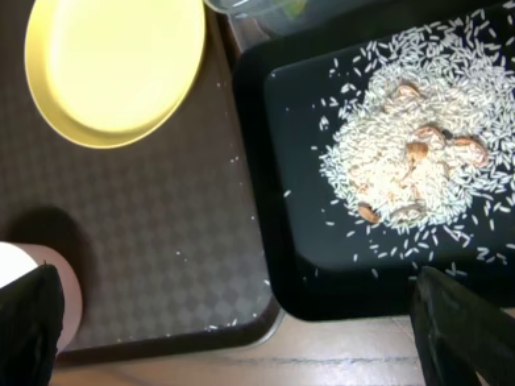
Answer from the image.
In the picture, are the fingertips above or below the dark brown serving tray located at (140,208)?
below
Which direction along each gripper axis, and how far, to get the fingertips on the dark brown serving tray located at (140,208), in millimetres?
left: 80 mm, down: 129 mm, forward: 238 mm
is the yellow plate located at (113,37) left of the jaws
yes
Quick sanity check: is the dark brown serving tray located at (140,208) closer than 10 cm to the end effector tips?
no
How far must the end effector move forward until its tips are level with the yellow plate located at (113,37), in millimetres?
313 mm
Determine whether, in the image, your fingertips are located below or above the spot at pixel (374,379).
above
